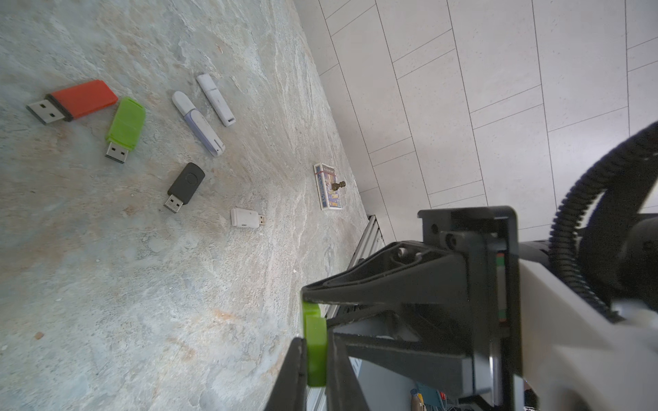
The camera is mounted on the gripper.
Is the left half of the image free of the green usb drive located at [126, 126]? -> No.
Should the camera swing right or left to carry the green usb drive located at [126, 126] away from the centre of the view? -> Right.
